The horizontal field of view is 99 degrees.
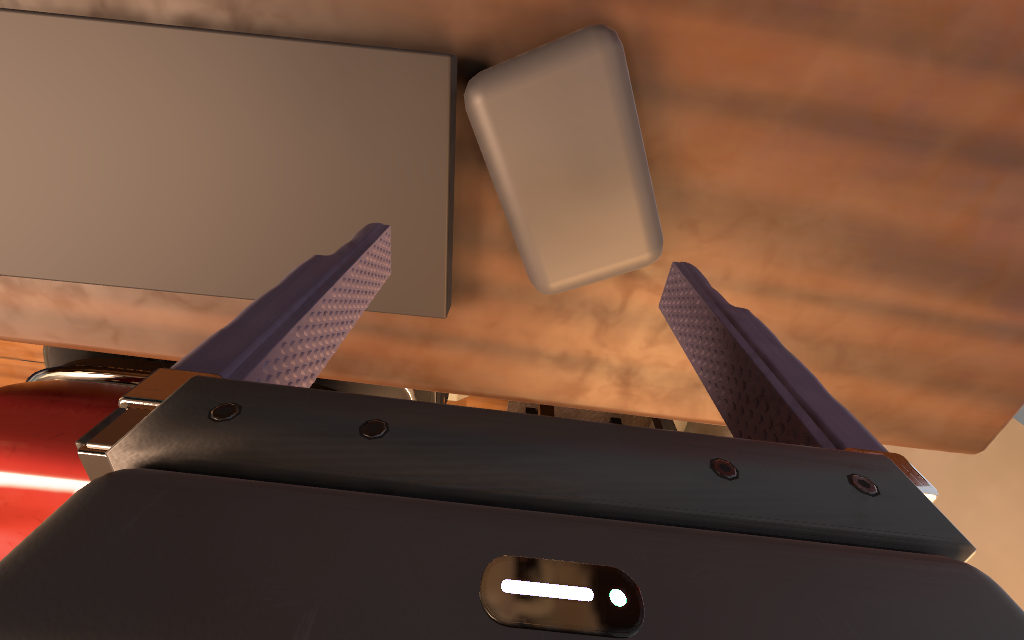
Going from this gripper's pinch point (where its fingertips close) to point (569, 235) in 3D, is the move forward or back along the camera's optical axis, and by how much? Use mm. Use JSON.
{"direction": "forward", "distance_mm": 60}

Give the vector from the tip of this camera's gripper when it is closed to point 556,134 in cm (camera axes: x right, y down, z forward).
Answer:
(1.6, -7.6, 3.3)

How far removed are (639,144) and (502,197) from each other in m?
0.082

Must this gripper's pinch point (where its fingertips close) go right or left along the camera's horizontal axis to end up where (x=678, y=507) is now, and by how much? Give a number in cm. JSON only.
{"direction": "right", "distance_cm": 1.7}

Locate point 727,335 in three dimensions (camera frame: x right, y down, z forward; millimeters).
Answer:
(71, 5, 146)

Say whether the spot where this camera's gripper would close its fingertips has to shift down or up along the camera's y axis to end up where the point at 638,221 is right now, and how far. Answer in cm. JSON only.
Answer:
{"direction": "up", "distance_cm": 3.4}

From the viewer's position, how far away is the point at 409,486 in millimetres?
63

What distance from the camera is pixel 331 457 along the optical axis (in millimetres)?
66

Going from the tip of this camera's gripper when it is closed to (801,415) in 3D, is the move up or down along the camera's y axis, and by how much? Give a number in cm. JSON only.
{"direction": "down", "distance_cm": 4.8}

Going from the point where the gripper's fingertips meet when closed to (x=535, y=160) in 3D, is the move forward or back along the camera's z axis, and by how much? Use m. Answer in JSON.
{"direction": "forward", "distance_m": 0.040}

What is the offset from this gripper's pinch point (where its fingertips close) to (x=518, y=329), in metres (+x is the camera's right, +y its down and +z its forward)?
(-0.003, 0.032, 0.128)

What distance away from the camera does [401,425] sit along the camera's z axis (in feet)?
0.242

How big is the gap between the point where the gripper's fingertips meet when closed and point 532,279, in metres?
0.082

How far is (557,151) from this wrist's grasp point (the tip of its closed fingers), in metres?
0.080

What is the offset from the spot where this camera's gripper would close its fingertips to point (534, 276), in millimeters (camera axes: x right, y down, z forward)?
(6, -3, 78)

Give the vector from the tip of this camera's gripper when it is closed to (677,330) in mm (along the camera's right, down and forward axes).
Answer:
(62, 29, -19)

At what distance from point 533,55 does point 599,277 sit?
13.0 centimetres

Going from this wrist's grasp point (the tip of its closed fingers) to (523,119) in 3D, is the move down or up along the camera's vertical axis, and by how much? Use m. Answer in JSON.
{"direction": "up", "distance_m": 0.083}

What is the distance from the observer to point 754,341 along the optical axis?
0.458 feet
